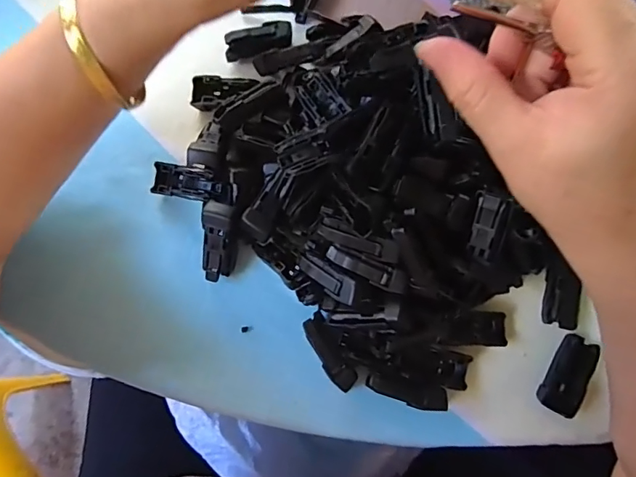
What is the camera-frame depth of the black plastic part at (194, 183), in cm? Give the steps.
Opposite edges: (154, 177), (228, 189)
Actual span across the view ~ 4.7 cm
Span in pixels = sqrt((228 - 154)**2 + (189 - 177)**2) = 75 px
Focal length ~ 470 px
Depth = focal length * actual span / span in pixels = 470 * 4.7 / 75 = 29.5 cm
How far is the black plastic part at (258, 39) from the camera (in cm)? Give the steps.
Opposite edges: (225, 51), (292, 33)
Actual span across the view ~ 4.7 cm
Span in pixels = sqrt((292 - 225)**2 + (51 - 33)**2) = 69 px
Depth = focal length * actual span / span in pixels = 470 * 4.7 / 69 = 32.0 cm
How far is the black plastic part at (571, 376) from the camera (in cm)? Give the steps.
Opposite edges: (583, 338), (549, 408)
Actual span across the view ~ 4.7 cm
Span in pixels = sqrt((583 - 549)**2 + (408 - 338)**2) = 78 px
Depth = focal length * actual span / span in pixels = 470 * 4.7 / 78 = 28.3 cm
